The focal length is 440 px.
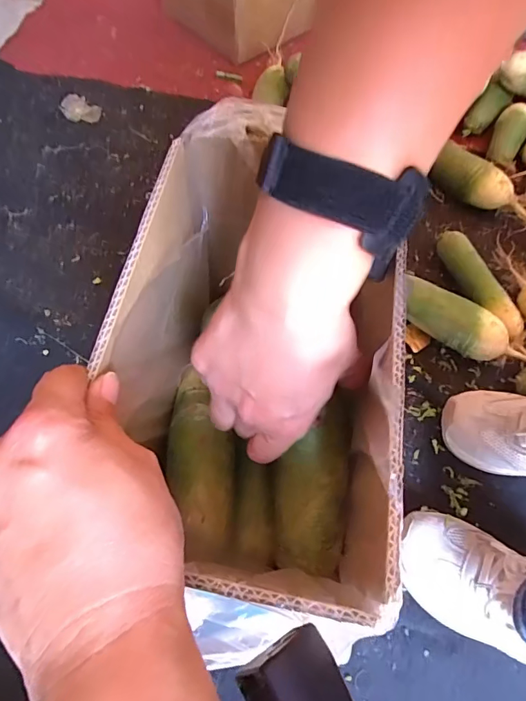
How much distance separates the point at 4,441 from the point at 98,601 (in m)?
0.064

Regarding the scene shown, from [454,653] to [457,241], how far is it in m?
0.521

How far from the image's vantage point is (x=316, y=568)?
0.270 meters

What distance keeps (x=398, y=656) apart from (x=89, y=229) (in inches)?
27.94

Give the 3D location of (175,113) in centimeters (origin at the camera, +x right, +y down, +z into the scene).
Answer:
(-16.6, -44.7, 83.7)

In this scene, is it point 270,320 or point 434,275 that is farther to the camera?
point 434,275

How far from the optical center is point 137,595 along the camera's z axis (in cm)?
13.5

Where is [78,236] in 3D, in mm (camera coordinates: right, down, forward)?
(-293, -182, 706)

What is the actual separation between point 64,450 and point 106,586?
47mm

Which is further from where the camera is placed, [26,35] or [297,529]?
[26,35]

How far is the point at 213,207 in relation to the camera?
34.7 centimetres

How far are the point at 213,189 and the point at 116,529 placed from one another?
0.852 feet

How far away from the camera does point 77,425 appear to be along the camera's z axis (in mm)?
163

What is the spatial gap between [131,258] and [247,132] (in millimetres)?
114

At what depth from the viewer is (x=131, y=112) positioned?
0.844 metres

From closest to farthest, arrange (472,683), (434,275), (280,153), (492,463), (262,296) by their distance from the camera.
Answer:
1. (280,153)
2. (262,296)
3. (472,683)
4. (492,463)
5. (434,275)

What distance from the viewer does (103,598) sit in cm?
13.2

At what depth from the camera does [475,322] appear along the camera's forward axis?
1.877ft

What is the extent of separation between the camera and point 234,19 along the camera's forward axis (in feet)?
2.762

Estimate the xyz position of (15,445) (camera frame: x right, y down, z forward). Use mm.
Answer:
(-86, 33, 153)

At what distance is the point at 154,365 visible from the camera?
1.080 feet

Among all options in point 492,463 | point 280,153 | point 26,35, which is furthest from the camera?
point 26,35
